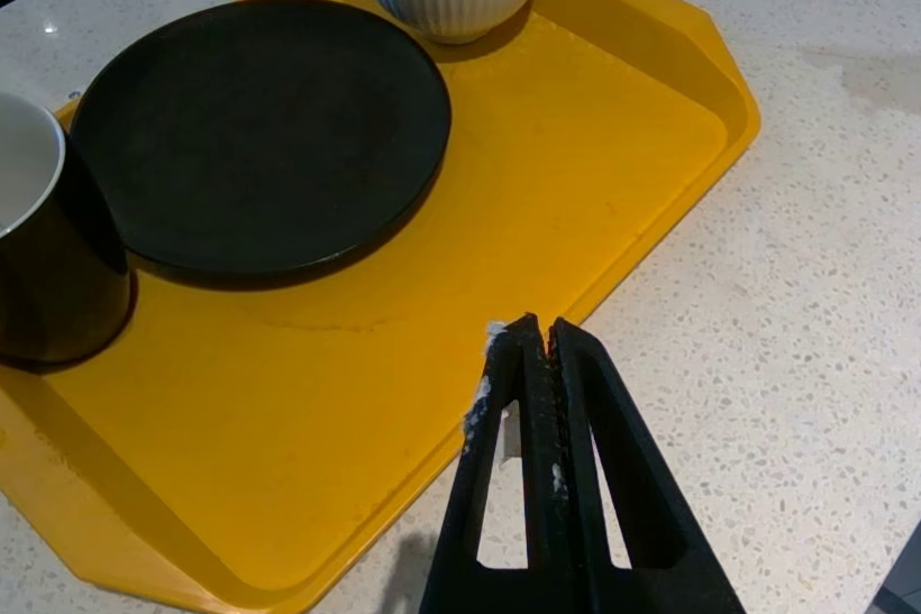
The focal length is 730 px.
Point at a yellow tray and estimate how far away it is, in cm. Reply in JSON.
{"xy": [298, 458], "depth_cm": 31.6}
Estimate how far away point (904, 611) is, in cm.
104.5
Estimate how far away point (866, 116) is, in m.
0.424
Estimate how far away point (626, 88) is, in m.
0.428
